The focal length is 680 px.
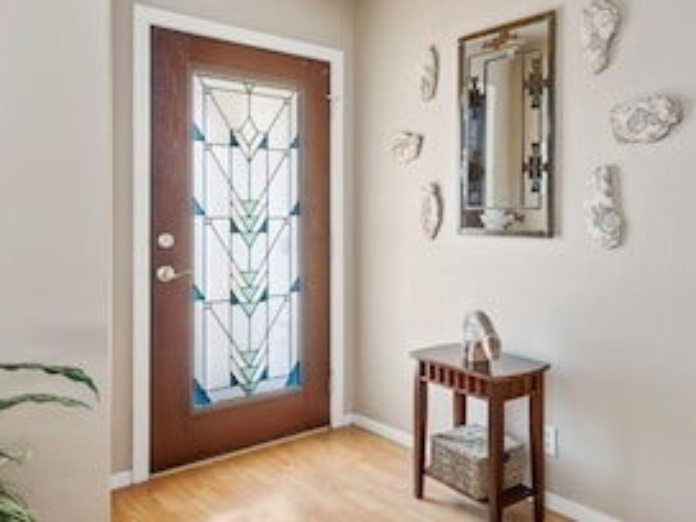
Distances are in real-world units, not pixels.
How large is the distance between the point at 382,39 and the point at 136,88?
1246mm

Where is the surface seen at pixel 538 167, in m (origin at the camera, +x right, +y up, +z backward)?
(0.80, 0.39, -2.73)

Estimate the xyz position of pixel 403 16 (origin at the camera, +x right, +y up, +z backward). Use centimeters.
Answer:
(31, 128, -352)

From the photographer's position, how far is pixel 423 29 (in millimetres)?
3381

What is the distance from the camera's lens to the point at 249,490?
10.4ft

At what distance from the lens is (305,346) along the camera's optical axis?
12.6 ft

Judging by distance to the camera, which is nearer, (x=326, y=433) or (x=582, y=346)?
(x=582, y=346)

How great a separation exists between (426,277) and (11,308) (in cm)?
174

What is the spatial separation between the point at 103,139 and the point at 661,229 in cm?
196

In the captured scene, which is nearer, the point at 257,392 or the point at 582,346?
the point at 582,346

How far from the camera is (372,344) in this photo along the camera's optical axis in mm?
3859

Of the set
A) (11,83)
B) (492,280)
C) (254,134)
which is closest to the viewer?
(11,83)

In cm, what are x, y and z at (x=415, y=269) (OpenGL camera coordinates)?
(37, -4, -351)

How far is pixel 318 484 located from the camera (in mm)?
3174

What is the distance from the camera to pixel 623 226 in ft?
7.76

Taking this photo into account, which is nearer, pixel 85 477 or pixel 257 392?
pixel 85 477

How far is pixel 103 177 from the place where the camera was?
101 inches

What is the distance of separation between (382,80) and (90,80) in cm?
160

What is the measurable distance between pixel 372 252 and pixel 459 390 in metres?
1.30

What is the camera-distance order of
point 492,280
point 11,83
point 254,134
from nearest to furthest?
point 11,83
point 492,280
point 254,134

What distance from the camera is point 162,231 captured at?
3379 millimetres

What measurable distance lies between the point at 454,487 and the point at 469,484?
0.34 feet

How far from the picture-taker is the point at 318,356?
388 cm
